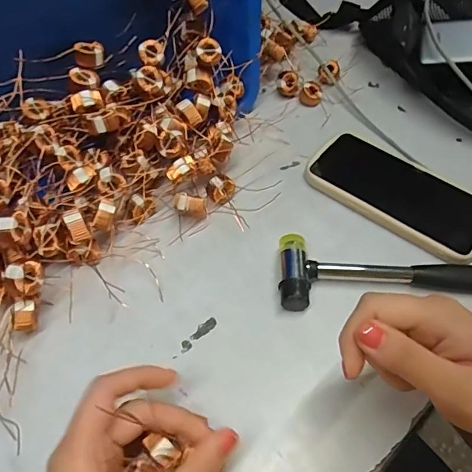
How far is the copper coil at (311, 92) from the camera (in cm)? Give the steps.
Endpoints: (310, 81), (310, 107)
True size ≈ 2.9 cm
Apparent size = 107 − 81 = 26 px
Focal length ≈ 440 px
Distance from the camera = focal length × true size / apparent size = 440 × 2.9 / 26 = 49.1 cm
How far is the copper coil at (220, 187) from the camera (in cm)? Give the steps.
Endpoints: (210, 178), (231, 199)
True size ≈ 2.6 cm
Apparent size = √((231 − 210)² + (199 − 178)²) = 30 px
Distance from the camera = focal length × true size / apparent size = 440 × 2.6 / 30 = 38.1 cm
